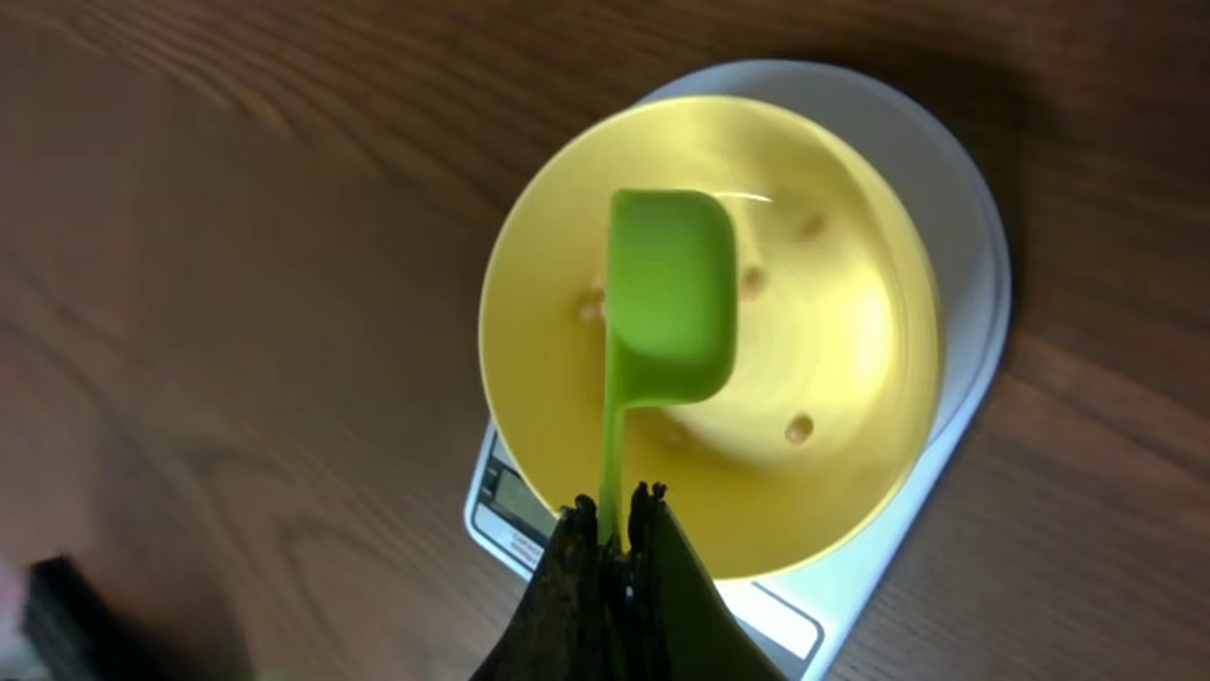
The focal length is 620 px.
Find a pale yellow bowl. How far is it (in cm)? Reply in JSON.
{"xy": [783, 460], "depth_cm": 17.5}
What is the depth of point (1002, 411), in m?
0.189
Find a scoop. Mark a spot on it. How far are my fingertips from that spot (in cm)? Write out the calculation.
Where the fingertips would meet: at (597, 562), depth: about 9.5 cm
Scoop: at (670, 273), depth: about 10.9 cm
Forward = object depth - fingertip depth = 10.9 - 9.5 = 1.4 cm
Right of the fingertips: about 1.3 cm
Down from the fingertips: about -4.6 cm
Distance = sqrt(forward^2 + right^2 + down^2) = sqrt(1.4^2 + 1.3^2 + (-4.6)^2) = 5.0 cm
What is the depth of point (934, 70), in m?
0.195
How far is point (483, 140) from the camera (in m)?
0.277
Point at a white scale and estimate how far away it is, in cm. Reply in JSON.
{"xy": [796, 608], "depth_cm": 19.9}
